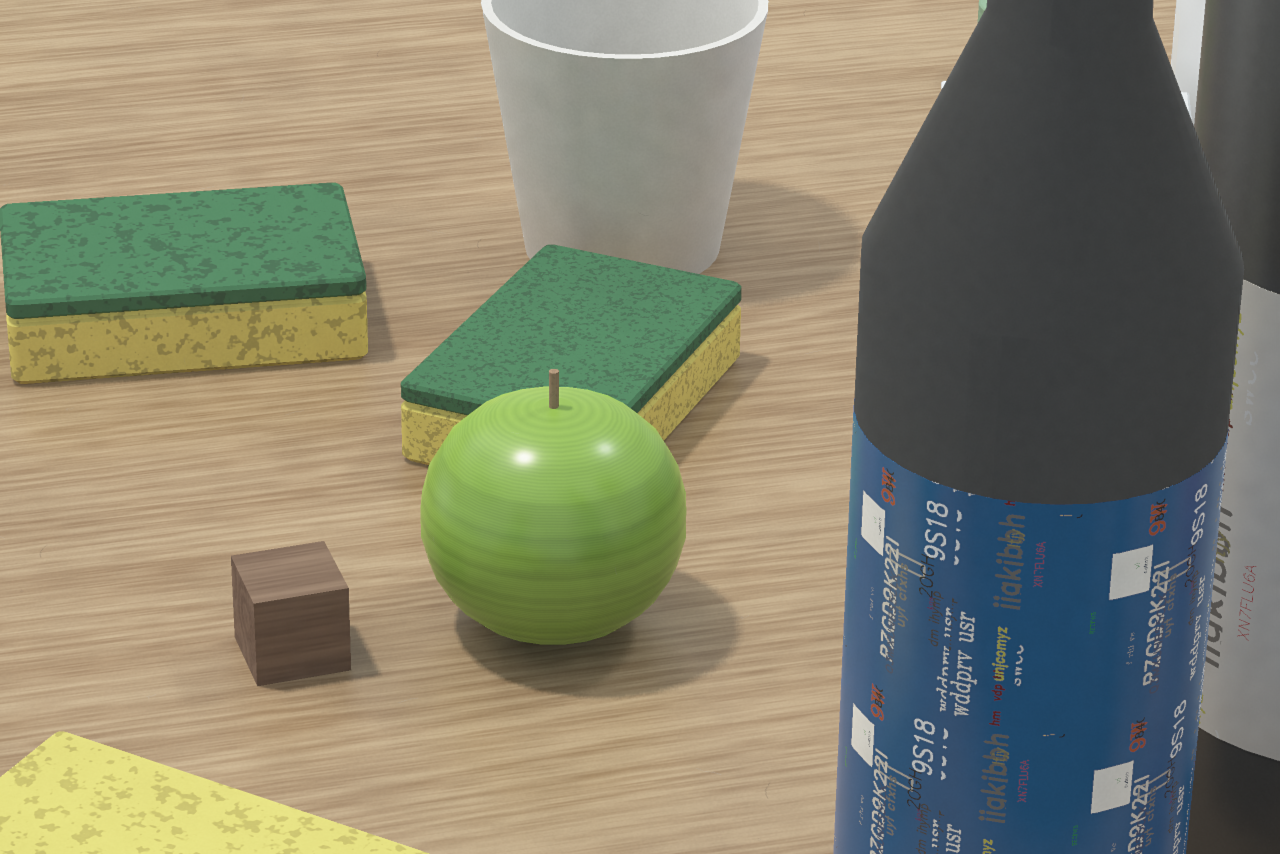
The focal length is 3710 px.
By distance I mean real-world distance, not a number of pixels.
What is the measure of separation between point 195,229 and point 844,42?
0.977 feet

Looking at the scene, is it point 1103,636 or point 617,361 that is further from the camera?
point 617,361

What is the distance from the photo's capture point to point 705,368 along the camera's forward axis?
1.069m

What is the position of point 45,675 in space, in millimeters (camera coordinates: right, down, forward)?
(-151, 63, 941)

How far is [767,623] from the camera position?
967 millimetres

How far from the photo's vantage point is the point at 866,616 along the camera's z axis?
2.497ft

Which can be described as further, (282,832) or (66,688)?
(66,688)

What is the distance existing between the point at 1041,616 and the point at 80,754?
0.763ft

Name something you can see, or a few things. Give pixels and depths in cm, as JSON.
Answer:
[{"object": "cube", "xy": [291, 613], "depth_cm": 93.1}]

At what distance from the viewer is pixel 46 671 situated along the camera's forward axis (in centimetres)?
94.3

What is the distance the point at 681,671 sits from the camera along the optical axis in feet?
3.105

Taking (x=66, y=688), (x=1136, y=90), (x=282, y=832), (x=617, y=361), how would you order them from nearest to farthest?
1. (x=1136, y=90)
2. (x=282, y=832)
3. (x=66, y=688)
4. (x=617, y=361)

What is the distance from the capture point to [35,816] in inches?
32.10

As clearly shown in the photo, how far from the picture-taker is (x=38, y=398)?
1070mm

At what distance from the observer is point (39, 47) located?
129.5 cm

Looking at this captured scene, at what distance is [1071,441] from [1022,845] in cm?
9.5

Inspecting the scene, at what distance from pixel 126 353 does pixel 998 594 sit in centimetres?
41.1

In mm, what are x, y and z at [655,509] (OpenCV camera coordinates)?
(4, 21, 930)
